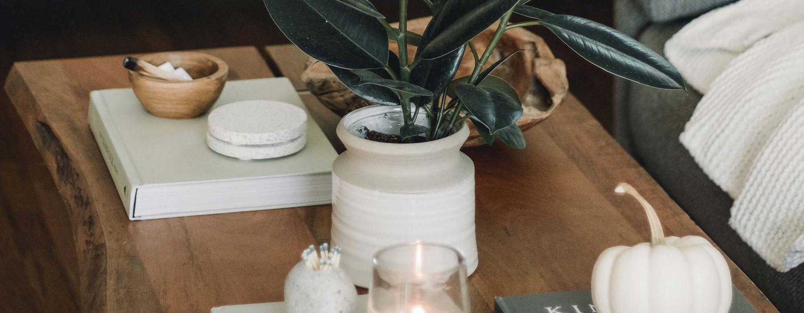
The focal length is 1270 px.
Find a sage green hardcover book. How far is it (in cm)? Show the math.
Location: (197, 169)
Edges: (98, 145), (329, 171)
Apparent span = sqrt((329 - 98)**2 + (171 - 145)**2) = 232 px
Real span ~ 24.0 cm
Distance from the camera = focal length * real span / apparent span = 1270 * 24.0 / 232 = 131.4 cm
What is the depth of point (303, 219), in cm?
128.0
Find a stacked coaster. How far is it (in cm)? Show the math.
Location: (257, 129)
Edges: (207, 131), (306, 128)
Apparent span = sqrt((306 - 207)**2 + (131 - 128)**2) = 99 px
Real span ~ 10.4 cm
Distance from the camera = focal length * real span / apparent span = 1270 * 10.4 / 99 = 133.4 cm
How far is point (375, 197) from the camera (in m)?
1.118
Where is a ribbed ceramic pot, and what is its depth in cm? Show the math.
Location: (399, 192)
Edges: (333, 163), (474, 226)
Apparent span = sqrt((474 - 333)**2 + (226 - 163)**2) = 154 px
Real span ~ 13.6 cm
Distance from the camera = focal length * real span / apparent span = 1270 * 13.6 / 154 = 112.2 cm
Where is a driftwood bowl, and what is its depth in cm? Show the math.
Location: (516, 70)
Edges: (301, 80), (564, 72)
Apparent span = sqrt((564 - 301)**2 + (80 - 72)**2) = 263 px
Real span ~ 30.3 cm
Distance from the camera = focal length * real span / apparent span = 1270 * 30.3 / 263 = 146.3 cm
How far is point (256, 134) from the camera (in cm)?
131.5
